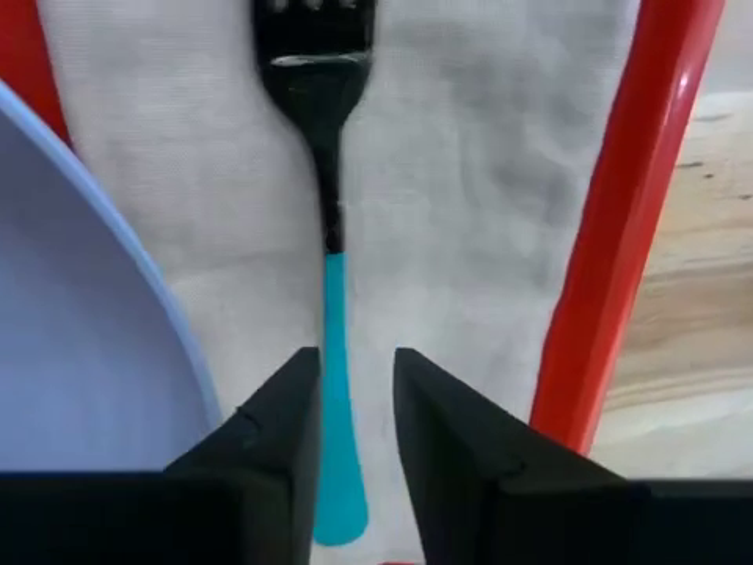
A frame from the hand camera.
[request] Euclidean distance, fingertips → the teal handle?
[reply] 3.3 in.
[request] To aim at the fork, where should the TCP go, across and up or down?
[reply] 0.4 in left, 2.7 in up.
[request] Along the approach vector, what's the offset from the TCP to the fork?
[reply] 0.6 in.
